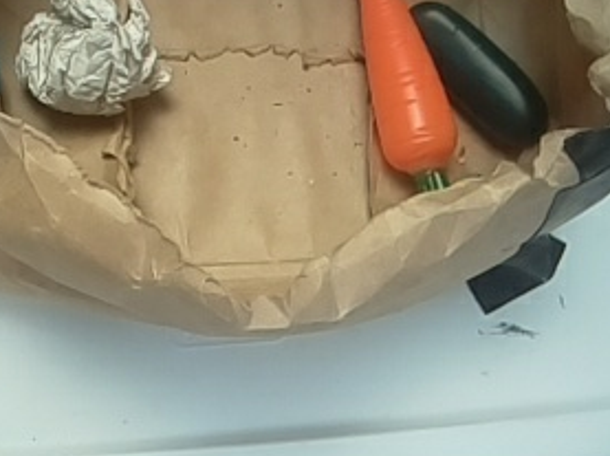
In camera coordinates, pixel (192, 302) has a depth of 6.9 in.
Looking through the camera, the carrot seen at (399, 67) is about 11.7 in away.
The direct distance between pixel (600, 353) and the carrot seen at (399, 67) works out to 5.8 in.
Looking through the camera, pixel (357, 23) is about 12.8 in away.
